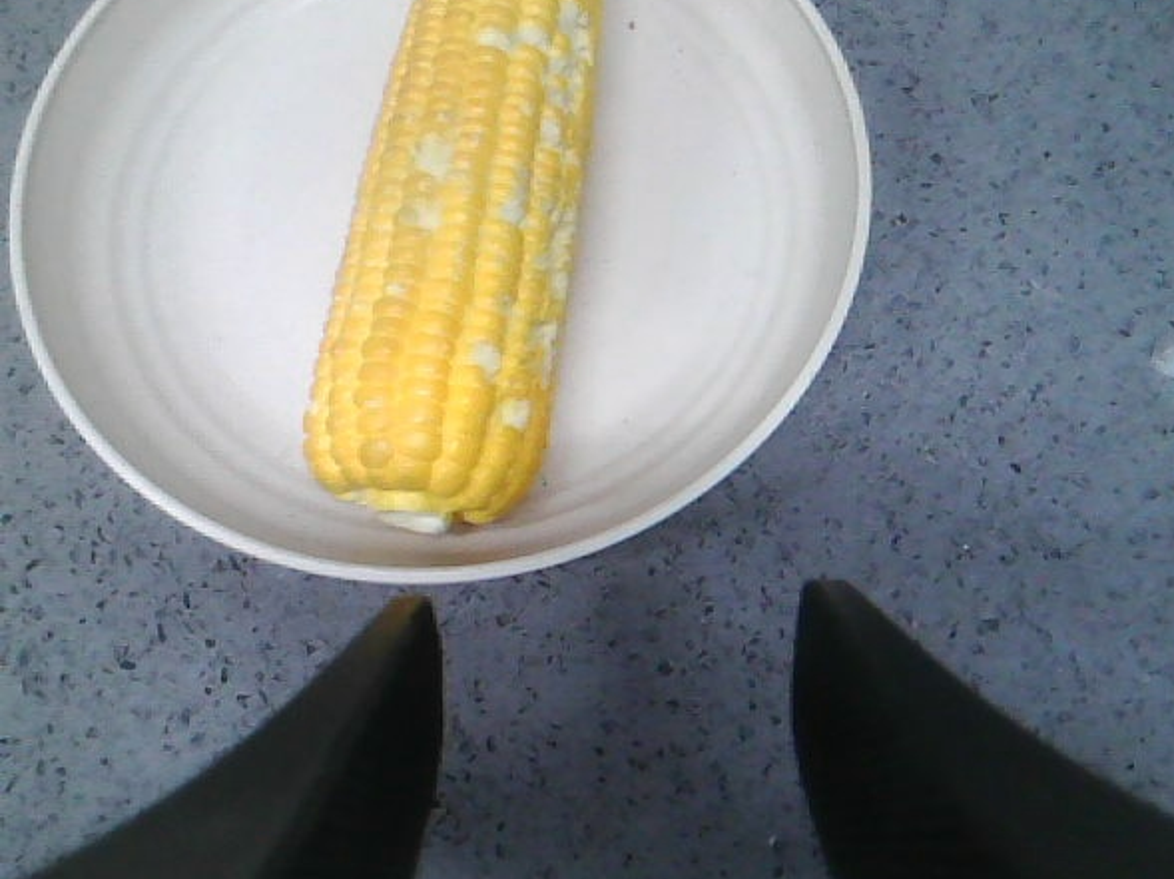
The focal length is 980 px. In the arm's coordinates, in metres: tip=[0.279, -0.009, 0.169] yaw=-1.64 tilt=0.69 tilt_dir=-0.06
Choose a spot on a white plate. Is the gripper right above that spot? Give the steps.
White plate: pixel (800, 369)
Spot straight below the gripper: (607, 679)
Error right in the image ~ 0.040 m
Error up in the image ~ 0.062 m
Image right, in the arm's axes = (cos(yaw), sin(yaw)) = (cos(-1.64), sin(-1.64)) = (-0.069, -0.998)
Image up, in the arm's axes = (-sin(yaw), cos(yaw)) = (0.998, -0.069)
Move = error right * image right + error up * image up = 0.040 * (-0.069, -0.998) + 0.062 * (0.998, -0.069) = (0.059, -0.044) m
Goal = tip + move = (0.279, -0.009) + (0.059, -0.044) = (0.338, -0.053) m
Length of the move = sqrt(0.059**2 + (-0.044)**2) = 0.074 m
Lined up (within 0.02 m)? 0.074 >= 0.02, so no
